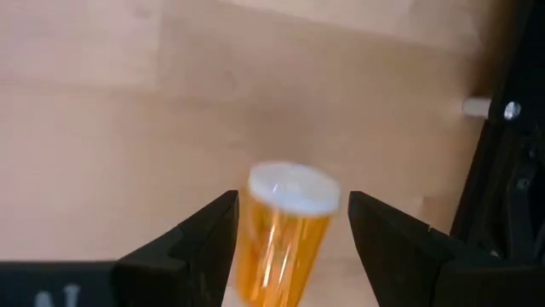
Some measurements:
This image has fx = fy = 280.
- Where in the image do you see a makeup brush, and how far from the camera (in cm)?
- No makeup brush in view
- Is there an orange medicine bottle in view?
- Yep
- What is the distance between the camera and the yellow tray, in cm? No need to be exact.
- Not found
